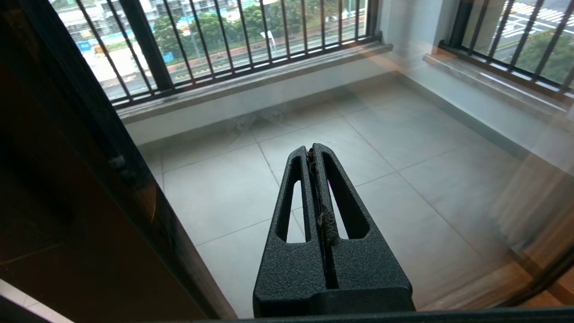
Question: How far away does point (386, 228) sit from the point where this was shot, in m? Format: JSON
Answer: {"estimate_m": 1.172}

